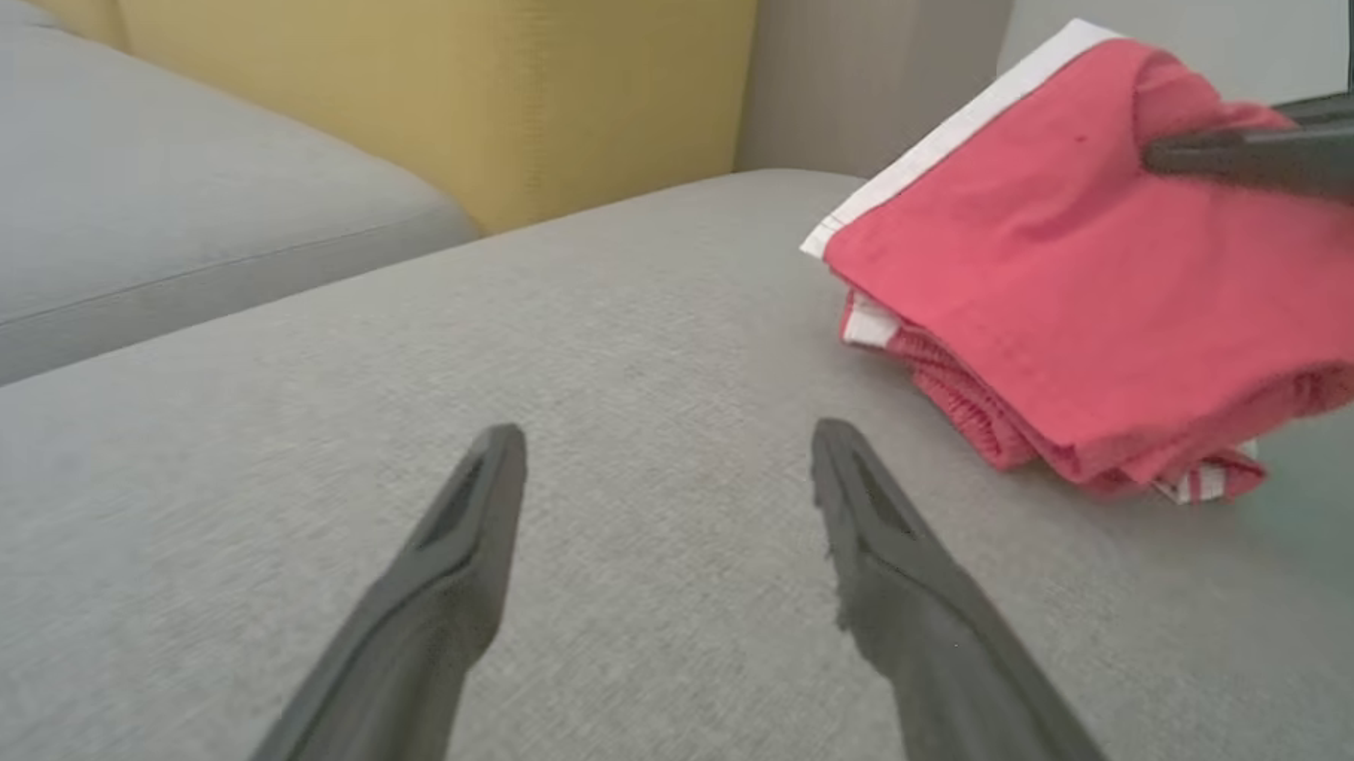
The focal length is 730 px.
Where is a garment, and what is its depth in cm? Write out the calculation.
Pixel: (1125, 307)
Opposite edges: (982, 93), (1259, 436)
Span in pixels = √((1259 − 982)² + (436 − 93)²) = 441 px
Actual span ≈ 15.7 cm
Depth = focal length × actual span / span in pixels = 730 × 15.7 / 441 = 26.0 cm
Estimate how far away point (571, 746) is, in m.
0.16
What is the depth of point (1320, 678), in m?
0.22
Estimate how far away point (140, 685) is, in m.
0.17
